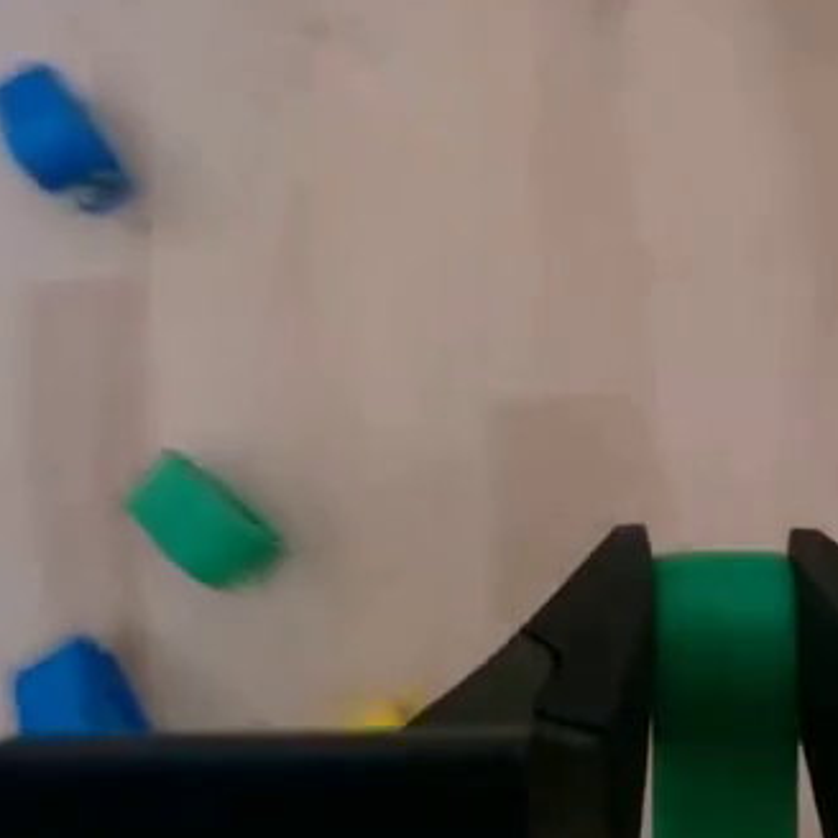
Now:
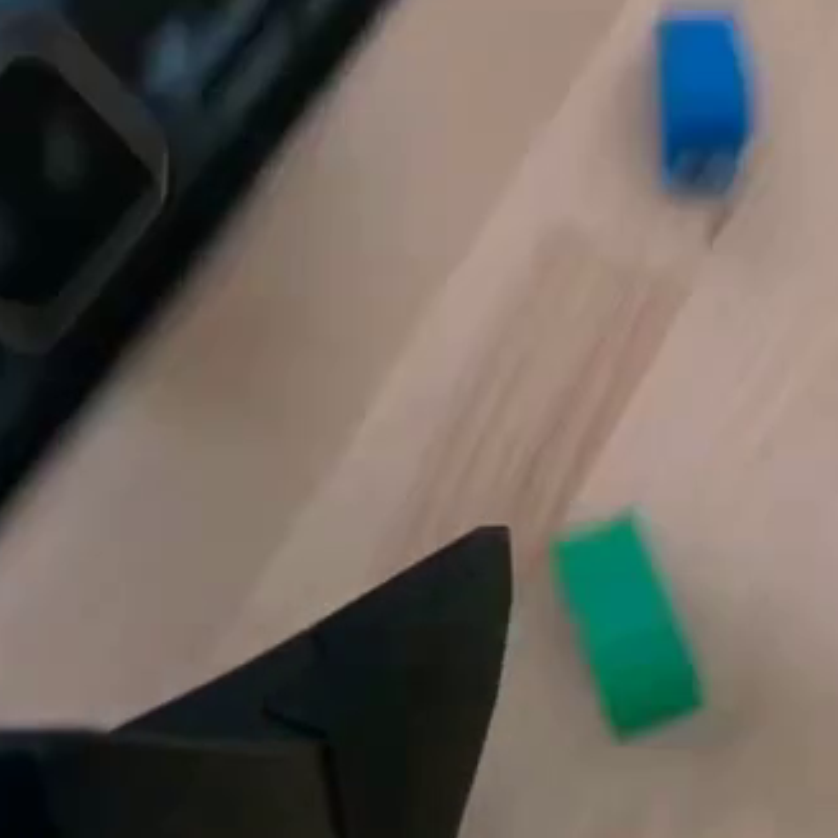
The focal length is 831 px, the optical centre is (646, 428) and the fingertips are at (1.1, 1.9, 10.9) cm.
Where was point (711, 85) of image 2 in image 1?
[57, 127]
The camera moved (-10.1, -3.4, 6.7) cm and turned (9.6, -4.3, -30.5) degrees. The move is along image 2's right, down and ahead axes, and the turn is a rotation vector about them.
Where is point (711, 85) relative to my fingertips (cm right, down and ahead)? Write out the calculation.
Match in image 1: (57, 127)
Lens distortion: small
With the camera's turn undone = (57, 127) rotated by (-9.6, 4.3, 30.5) degrees = (351, 69)
Shift in x = 351 - 711 = -360 px
Pixels from centre = 351 - 646 = -295 px
Depth = (focal length × move right - pixels from centre × move ahead) / shift = (831 × (-10.1) - (-295) × 6.7) / (-360) = (-8393.1 - (-1976.5)) / (-360) = -6416.6 / (-360) = 17.8 cm
Right of the camera = (x - centre x) × depth / focal length = (711 - 646) × 17.8 / 831 = 1.4 cm
Down from the camera = (y - centre y) × depth / focal length = (85 - 428) × 17.8 / 831 = -7.3 cm
Offset = (right, down, depth) - fingertips = (1.4, -7.3, 17.8) - (1.1, 1.9, 10.9) = (0.3, -9.2, 6.9) cm
Between the fingers? no
